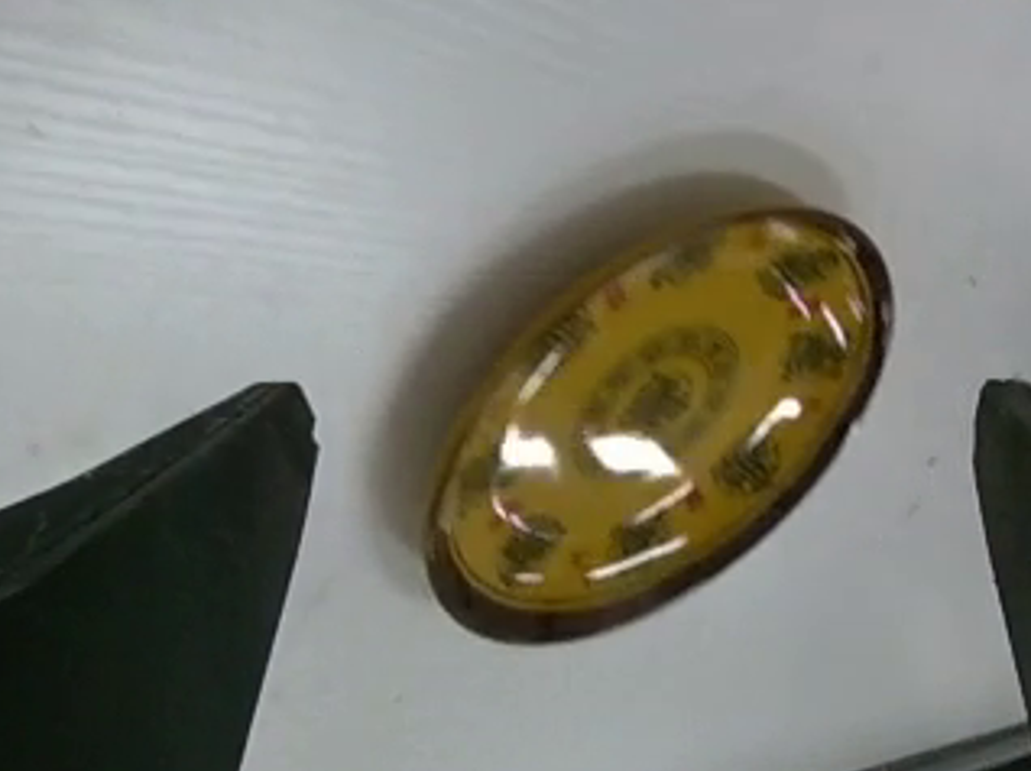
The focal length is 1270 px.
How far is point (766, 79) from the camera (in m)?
0.307
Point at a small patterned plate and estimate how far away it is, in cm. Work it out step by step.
Pixel: (679, 403)
Opposite edges: (450, 612), (861, 236)
Size in the image = sqrt((861 - 450)**2 + (612 - 236)**2) = 557 px
Real size ~ 14.7 cm
Distance from the camera = focal length * real size / size in the image = 1270 * 14.7 / 557 = 33.5 cm
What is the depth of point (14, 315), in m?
0.227
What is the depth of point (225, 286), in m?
0.250
